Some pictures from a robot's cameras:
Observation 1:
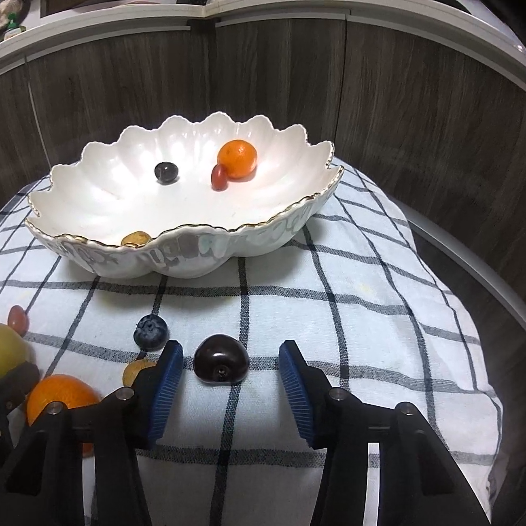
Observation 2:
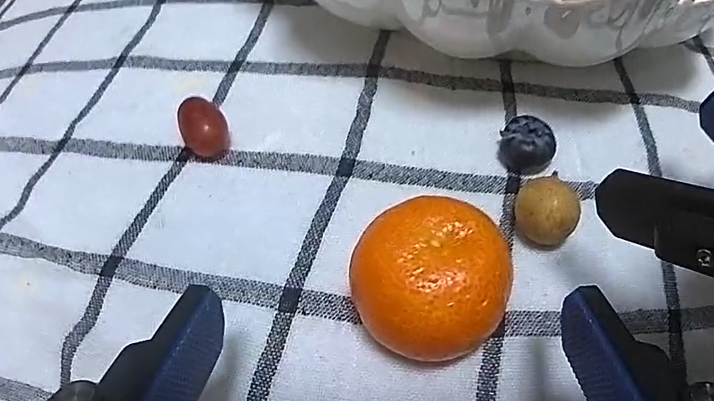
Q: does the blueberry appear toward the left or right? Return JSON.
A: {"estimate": "right"}
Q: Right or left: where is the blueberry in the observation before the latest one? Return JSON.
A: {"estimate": "left"}
